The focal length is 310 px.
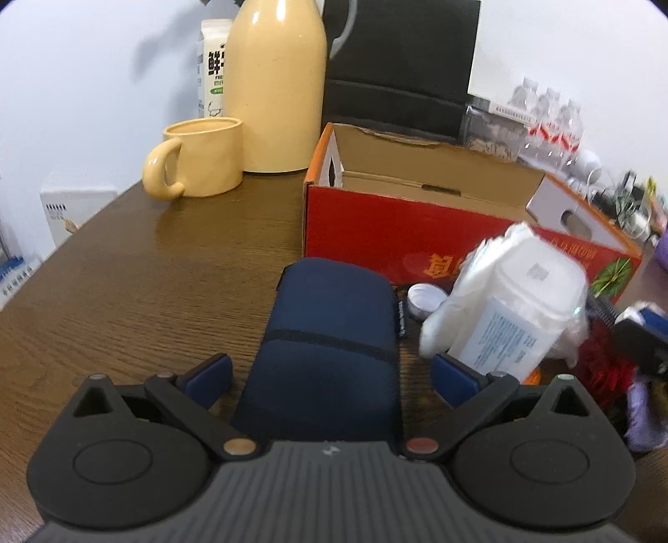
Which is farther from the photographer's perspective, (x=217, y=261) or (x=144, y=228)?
(x=144, y=228)

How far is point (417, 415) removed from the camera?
14.6cm

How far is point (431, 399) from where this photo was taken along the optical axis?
15.4cm

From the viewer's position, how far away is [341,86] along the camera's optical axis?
439 mm

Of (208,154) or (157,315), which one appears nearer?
(157,315)

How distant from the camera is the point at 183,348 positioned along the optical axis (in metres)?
0.16

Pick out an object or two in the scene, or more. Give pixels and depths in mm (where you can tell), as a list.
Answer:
- yellow flask [276,84]: 317 mm
- red cardboard box [418,226]: 190 mm
- yellow mug [201,163]: 297 mm
- navy pouch [330,334]
- white plastic wipes tub [522,309]: 101 mm
- wooden table [146,293]: 196 mm

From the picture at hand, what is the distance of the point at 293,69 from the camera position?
31.3cm

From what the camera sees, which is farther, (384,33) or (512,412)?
(384,33)

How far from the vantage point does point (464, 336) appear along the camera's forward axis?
0.415 feet

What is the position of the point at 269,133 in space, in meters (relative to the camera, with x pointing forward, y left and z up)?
(0.351, 0.077, 0.180)

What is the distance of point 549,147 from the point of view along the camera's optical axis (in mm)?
492

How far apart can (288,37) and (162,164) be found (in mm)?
210

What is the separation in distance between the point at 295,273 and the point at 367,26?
454 millimetres

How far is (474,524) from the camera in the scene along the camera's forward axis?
35 mm

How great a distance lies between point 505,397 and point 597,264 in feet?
0.73

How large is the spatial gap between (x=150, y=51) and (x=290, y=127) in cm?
50.1

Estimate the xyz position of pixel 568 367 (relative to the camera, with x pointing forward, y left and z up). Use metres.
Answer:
(0.167, -0.167, -0.063)
